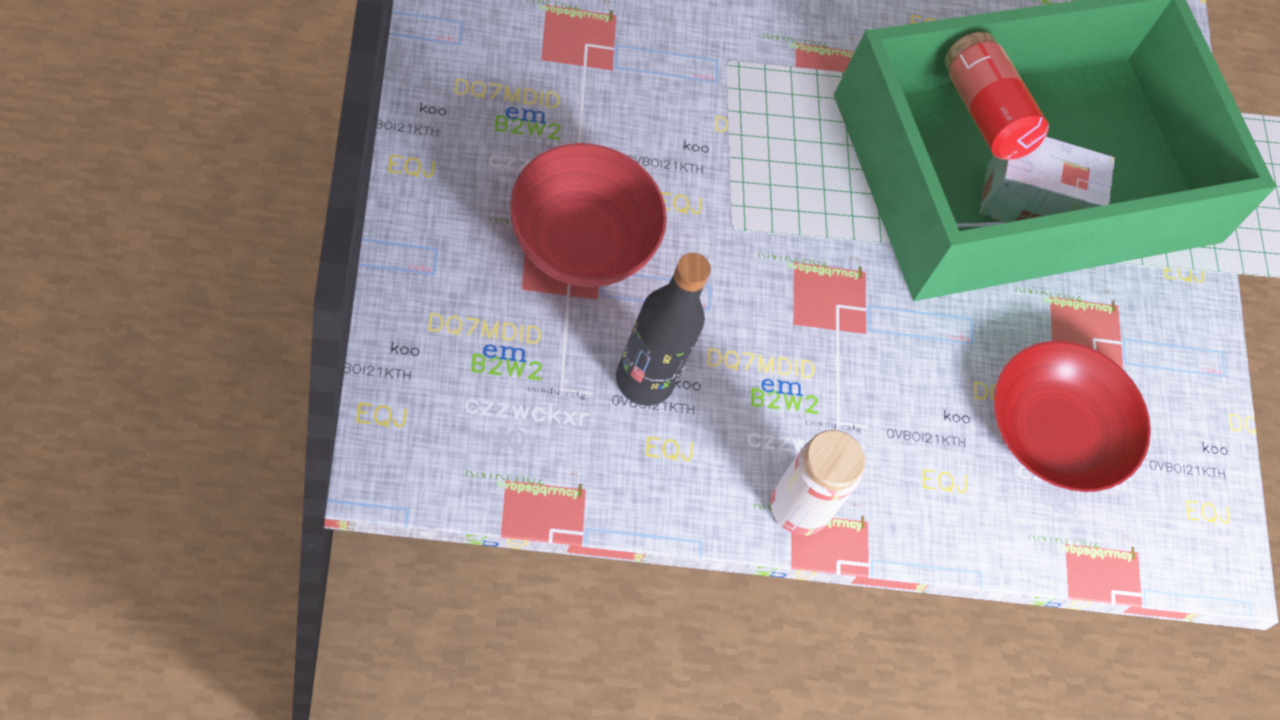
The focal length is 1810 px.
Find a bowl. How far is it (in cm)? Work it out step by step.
Location: (587, 214)
Edge pixels: (511, 215), (666, 215)
Size in pixels = 666 - 511 = 155 px
True size ~ 15.6 cm
Distance from the camera = focal length * true size / size in pixels = 1810 * 15.6 / 155 = 182.2 cm
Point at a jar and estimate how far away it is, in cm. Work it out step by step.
Location: (818, 482)
Edge pixels: (792, 462), (844, 501)
Size in pixels = sqrt((844 - 792)**2 + (501 - 462)**2) = 65 px
True size ~ 5.9 cm
Distance from the camera = focal length * true size / size in pixels = 1810 * 5.9 / 65 = 164.3 cm
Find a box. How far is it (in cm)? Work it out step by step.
Location: (1046, 182)
Edge pixels: (984, 187), (1113, 164)
Size in pixels = sqrt((1113 - 984)**2 + (187 - 164)**2) = 131 px
True size ~ 13.6 cm
Distance from the camera = focal length * true size / size in pixels = 1810 * 13.6 / 131 = 187.9 cm
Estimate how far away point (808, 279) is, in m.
1.883
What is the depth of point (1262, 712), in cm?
266.5
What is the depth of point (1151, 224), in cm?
188.9
